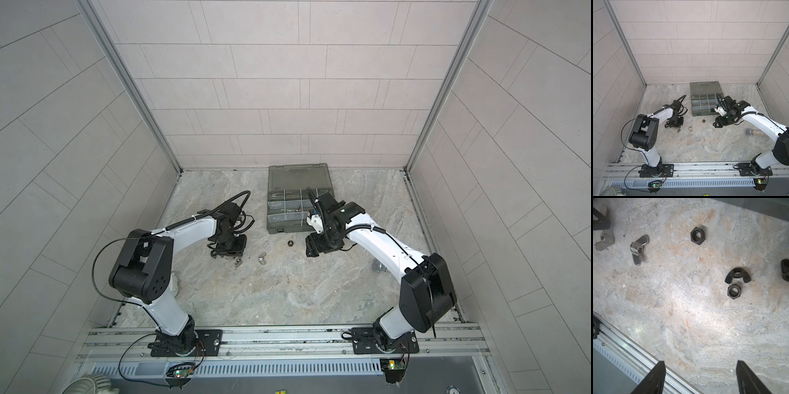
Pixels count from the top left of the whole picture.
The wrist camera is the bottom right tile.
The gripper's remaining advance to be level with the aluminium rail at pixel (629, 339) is 175 mm.
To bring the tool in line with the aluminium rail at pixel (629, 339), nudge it left.
